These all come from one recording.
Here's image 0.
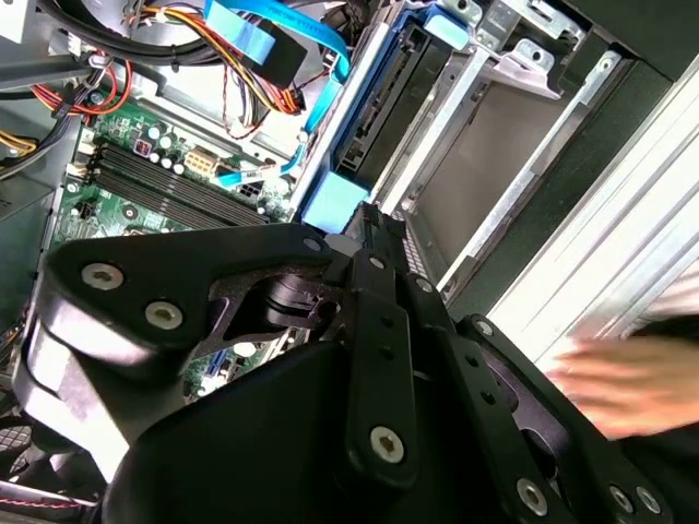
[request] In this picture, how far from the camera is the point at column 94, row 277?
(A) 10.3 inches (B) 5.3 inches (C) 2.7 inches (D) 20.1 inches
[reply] C
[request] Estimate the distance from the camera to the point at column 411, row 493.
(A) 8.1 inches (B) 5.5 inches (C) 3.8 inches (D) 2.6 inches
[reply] D
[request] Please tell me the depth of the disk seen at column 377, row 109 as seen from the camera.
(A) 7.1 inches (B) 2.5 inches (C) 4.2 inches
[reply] A
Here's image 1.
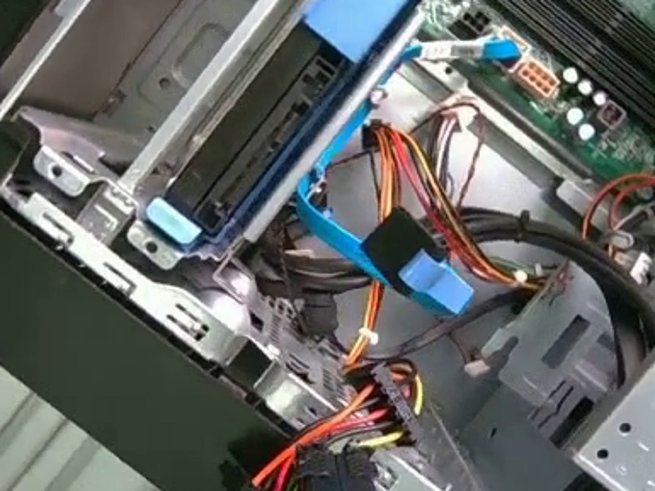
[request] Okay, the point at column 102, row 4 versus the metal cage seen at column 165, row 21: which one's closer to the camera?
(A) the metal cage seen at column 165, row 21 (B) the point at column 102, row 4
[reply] B
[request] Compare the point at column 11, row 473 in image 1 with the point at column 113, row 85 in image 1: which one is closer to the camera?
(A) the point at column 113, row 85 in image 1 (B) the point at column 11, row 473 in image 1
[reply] A
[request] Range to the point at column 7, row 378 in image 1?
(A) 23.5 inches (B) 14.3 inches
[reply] B
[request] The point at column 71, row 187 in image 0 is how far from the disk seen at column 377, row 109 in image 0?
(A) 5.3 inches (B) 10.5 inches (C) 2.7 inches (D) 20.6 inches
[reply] B
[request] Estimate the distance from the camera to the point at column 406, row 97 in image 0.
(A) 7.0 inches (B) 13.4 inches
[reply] A
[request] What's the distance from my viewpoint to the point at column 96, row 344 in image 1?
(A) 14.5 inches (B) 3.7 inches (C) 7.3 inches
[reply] C
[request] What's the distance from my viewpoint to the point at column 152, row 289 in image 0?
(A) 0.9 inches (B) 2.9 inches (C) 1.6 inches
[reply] B
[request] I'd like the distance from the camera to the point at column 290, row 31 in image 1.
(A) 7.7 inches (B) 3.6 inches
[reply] A
